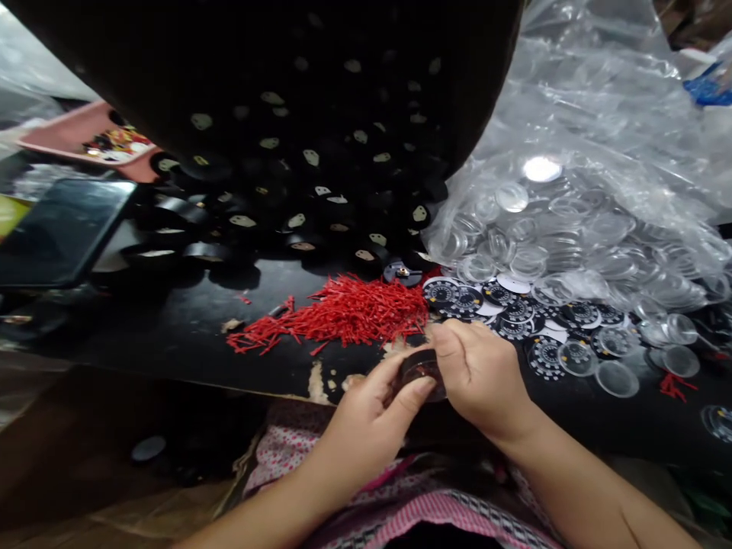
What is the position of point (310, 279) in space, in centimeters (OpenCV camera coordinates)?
(-6.7, 0.8, 32.5)

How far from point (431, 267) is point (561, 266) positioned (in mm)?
175

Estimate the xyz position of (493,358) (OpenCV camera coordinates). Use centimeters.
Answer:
(9.0, 8.1, 16.1)

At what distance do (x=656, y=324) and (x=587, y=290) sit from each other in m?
0.133

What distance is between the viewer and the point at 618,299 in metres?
0.257

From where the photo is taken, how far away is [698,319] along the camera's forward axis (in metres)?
0.264

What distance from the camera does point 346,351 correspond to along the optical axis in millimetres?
274

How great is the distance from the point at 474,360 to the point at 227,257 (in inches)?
12.16

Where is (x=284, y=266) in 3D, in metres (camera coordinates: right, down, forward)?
(-0.099, -0.013, 0.334)

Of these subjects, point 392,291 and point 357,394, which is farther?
point 392,291

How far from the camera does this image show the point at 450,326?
7.23 inches

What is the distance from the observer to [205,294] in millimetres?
326

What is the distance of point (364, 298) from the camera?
278 millimetres

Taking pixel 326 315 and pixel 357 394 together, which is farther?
pixel 326 315

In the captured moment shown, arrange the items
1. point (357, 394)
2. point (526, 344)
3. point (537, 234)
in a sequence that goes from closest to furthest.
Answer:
point (357, 394) < point (526, 344) < point (537, 234)

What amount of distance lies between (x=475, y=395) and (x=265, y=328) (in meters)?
0.226

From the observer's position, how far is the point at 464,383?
16.1cm

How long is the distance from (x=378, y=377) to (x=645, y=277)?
1.245ft

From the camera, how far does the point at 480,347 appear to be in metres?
0.166

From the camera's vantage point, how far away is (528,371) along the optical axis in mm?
247

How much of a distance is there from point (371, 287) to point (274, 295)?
11.6 cm

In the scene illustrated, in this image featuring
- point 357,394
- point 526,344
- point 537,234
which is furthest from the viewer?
point 537,234
